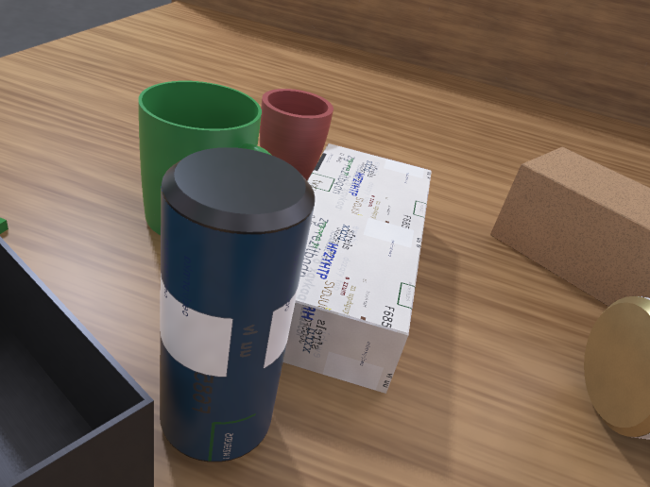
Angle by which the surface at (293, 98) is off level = 89°
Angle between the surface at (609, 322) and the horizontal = 90°
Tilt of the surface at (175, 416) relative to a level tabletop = 90°
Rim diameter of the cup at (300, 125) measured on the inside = 0.049 meters
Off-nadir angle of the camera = 55°
